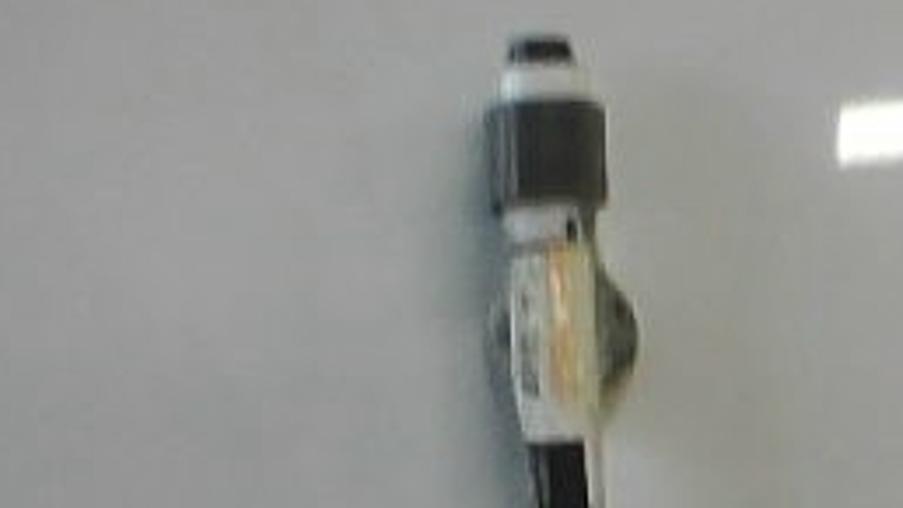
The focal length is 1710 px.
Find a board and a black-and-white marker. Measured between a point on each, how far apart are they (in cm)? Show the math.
Board: pixel (64, 96), depth: about 36.0 cm
Black-and-white marker: pixel (554, 376), depth: about 33.5 cm
Offset in the image plane: about 11.9 cm
Depth offset = 36.0 - 33.5 = 2.5 cm
Straight-line distance = sqrt(offset in the image plane^2 + depth offset^2) = sqrt(11.9^2 + 2.5^2) = 12.2 cm
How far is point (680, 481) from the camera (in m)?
0.361
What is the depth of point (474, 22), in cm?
35.5
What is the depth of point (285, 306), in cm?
36.2
